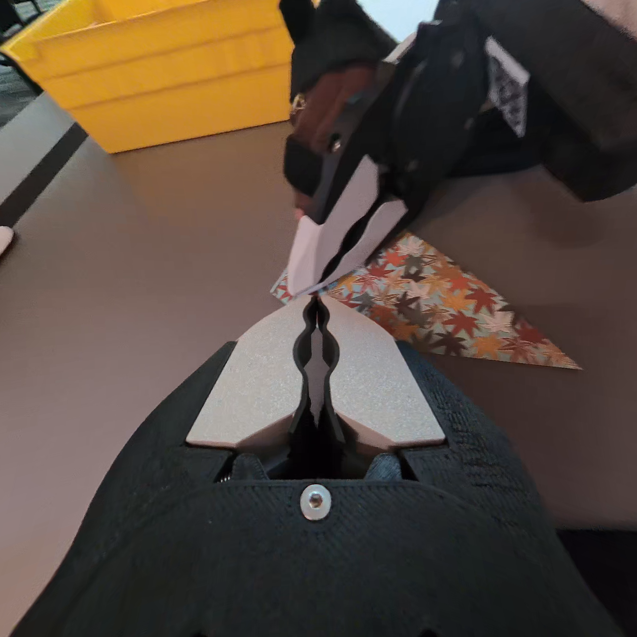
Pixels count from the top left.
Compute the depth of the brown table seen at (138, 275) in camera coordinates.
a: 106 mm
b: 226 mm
b
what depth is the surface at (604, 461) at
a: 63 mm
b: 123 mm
b
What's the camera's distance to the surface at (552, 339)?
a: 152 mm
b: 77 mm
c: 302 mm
a
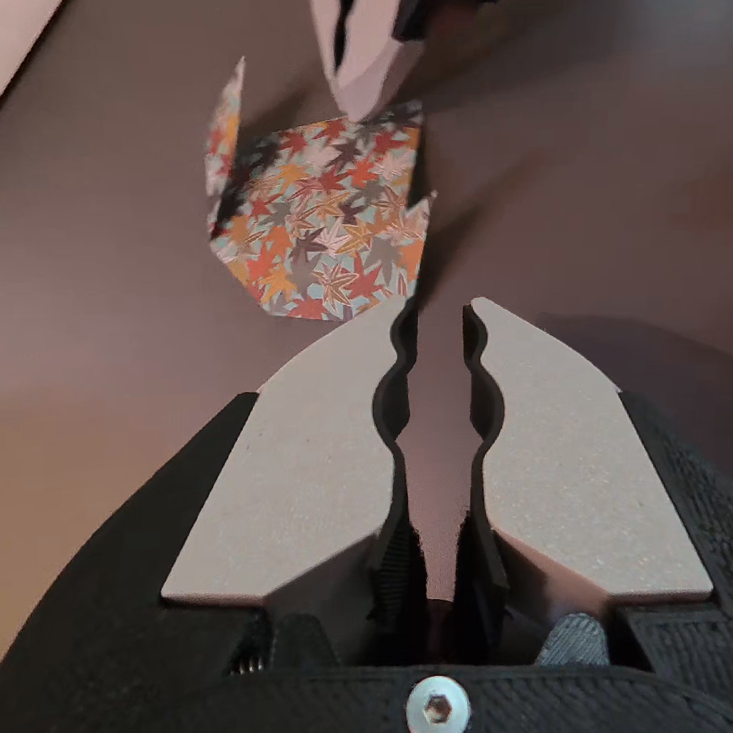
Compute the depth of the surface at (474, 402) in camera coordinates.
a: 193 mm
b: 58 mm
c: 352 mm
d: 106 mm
d
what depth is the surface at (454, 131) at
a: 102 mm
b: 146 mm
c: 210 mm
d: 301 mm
c
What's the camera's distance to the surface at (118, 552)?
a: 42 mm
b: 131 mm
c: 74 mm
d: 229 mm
c
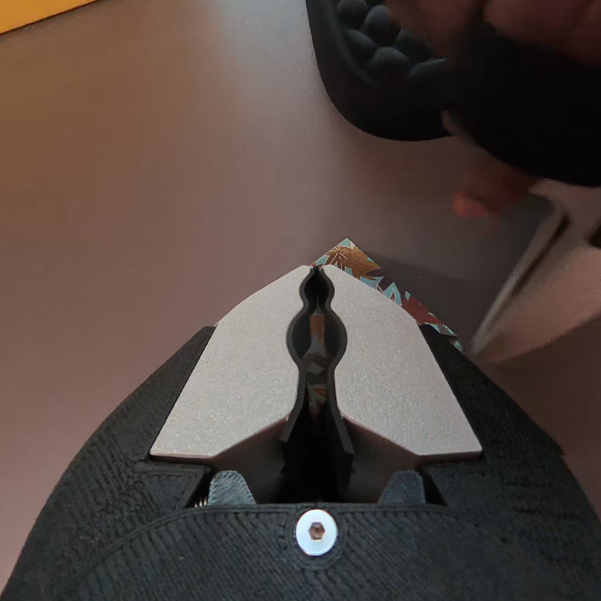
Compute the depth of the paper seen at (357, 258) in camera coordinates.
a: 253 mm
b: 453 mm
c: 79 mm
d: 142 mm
d
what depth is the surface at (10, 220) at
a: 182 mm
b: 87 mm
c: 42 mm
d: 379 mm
a
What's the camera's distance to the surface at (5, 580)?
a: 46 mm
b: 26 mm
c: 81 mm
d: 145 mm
d
